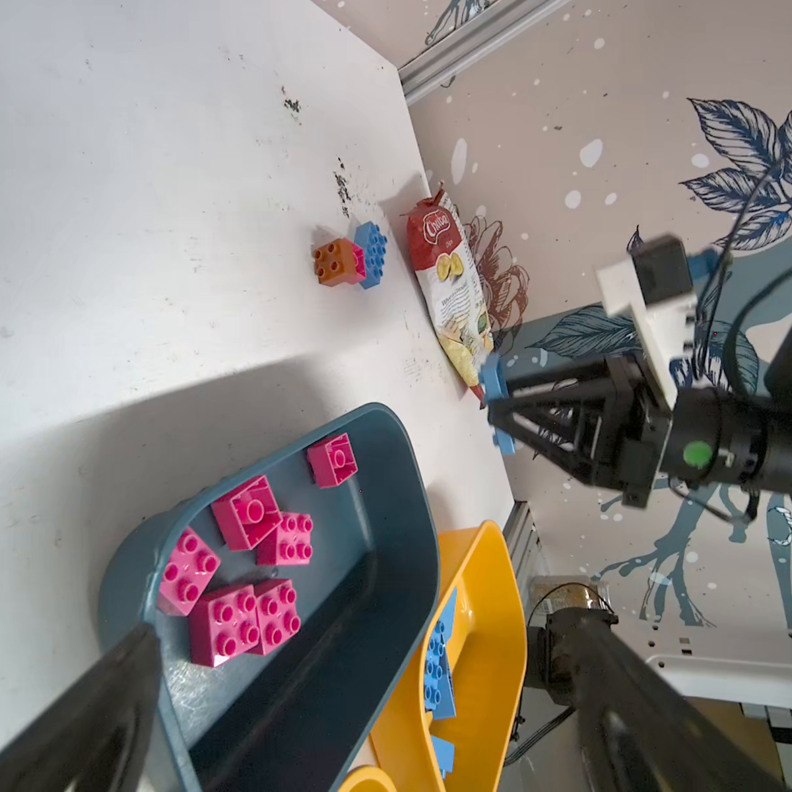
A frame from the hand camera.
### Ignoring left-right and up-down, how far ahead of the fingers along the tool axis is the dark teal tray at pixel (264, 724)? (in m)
0.096 m.

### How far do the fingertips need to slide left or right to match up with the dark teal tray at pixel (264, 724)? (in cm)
6.0 cm to the left.

